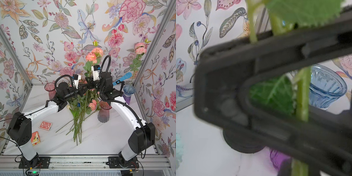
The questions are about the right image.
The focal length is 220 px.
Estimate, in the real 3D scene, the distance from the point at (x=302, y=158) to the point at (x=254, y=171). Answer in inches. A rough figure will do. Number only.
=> 18
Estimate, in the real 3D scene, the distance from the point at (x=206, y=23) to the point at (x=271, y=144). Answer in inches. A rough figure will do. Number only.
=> 21
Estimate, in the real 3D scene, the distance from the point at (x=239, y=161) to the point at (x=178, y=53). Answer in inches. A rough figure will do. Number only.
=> 10
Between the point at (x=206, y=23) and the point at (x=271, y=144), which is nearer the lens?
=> point at (x=271, y=144)
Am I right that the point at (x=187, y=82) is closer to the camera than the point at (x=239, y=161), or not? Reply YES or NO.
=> NO.
